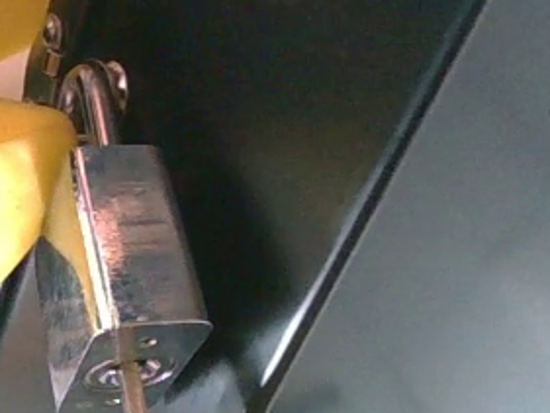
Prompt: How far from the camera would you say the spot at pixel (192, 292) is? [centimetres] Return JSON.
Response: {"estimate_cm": 9.1}

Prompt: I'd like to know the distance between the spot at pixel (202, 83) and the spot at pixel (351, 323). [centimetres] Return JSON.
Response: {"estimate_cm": 3.5}

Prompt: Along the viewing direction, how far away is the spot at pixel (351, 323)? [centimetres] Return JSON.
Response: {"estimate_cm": 9.3}

